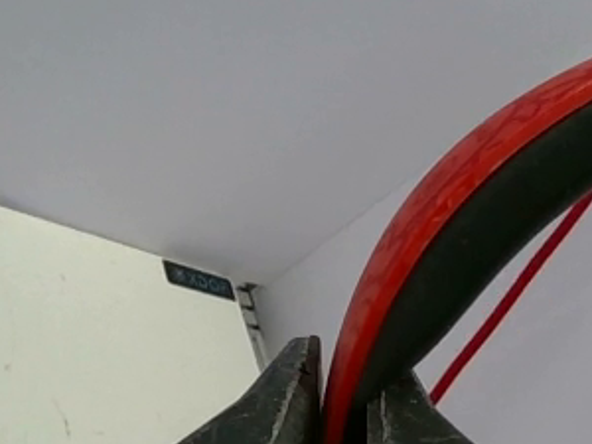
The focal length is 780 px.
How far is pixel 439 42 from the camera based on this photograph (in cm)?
76.7

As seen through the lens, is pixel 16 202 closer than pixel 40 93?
No

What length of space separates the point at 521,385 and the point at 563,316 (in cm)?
8.4

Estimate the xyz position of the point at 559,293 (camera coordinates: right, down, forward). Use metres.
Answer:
(0.274, 0.074, 0.780)

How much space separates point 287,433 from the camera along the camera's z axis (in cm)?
9.8

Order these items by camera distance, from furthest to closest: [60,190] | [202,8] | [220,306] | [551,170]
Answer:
[220,306] → [60,190] → [202,8] → [551,170]

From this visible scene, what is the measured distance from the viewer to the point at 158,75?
0.708 meters

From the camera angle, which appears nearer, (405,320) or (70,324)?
(405,320)

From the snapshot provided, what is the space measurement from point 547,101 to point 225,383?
2.560 feet

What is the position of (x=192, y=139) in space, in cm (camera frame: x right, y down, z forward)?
(-9.9, -8.0, 78.4)

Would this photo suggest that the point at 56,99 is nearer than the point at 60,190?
Yes

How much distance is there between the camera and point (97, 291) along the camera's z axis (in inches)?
31.48

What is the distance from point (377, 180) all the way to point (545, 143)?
82.0cm

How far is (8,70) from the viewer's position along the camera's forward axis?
0.661 meters

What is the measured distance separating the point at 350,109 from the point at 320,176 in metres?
0.105

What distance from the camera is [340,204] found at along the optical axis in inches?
37.06

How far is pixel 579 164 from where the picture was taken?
0.109m

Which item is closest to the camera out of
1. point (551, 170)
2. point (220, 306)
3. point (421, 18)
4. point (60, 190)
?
point (551, 170)

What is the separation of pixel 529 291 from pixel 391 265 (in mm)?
731

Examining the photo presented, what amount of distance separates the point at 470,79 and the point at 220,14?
0.958 feet

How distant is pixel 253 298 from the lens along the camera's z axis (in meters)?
1.042

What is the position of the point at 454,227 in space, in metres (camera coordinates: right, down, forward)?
(0.023, 0.001, 0.110)

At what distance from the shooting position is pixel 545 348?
2.537ft
